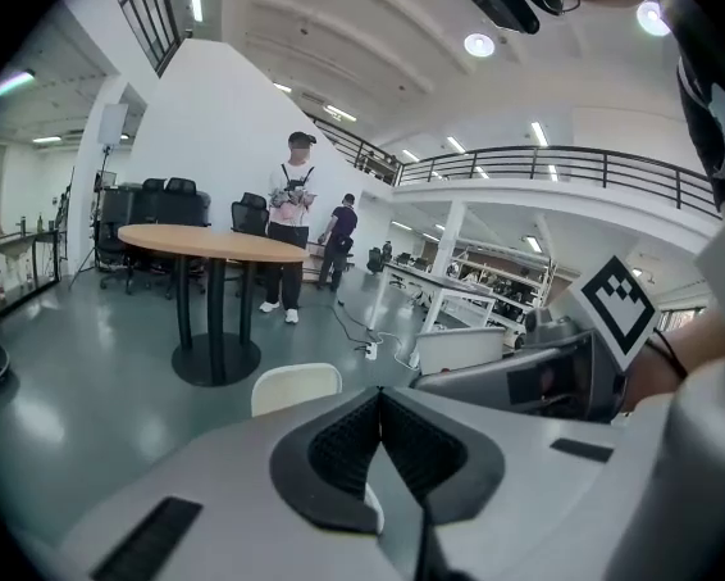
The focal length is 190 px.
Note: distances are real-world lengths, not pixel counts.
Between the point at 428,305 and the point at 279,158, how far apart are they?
3474 millimetres

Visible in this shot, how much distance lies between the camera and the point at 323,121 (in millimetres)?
3681

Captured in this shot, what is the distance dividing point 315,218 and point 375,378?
104.31 inches

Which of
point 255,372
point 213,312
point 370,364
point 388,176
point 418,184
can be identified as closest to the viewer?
point 213,312

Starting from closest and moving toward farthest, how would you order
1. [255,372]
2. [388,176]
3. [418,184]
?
1. [255,372]
2. [418,184]
3. [388,176]

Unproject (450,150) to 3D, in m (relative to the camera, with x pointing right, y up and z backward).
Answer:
(3.052, 5.040, -5.697)

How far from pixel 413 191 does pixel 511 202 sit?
2.334 meters

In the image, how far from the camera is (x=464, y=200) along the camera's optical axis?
3304 millimetres

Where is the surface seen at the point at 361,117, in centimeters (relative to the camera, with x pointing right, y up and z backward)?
(-10.8, 610.4, -556.4)

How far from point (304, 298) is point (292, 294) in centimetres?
57.8

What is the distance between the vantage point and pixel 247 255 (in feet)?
1.940

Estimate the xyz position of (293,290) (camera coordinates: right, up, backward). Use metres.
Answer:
(-0.668, 0.002, -1.847)

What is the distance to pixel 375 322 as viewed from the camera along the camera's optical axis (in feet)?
7.375

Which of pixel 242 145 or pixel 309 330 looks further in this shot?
pixel 242 145

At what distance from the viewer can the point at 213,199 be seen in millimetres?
2146

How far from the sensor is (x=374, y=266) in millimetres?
5956

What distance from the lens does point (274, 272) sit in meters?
1.839

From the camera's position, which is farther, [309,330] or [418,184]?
[418,184]

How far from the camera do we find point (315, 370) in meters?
0.344

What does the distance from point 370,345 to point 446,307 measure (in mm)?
3126

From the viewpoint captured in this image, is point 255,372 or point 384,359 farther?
point 384,359

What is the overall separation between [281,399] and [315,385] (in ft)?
0.237

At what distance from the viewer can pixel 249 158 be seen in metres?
2.232
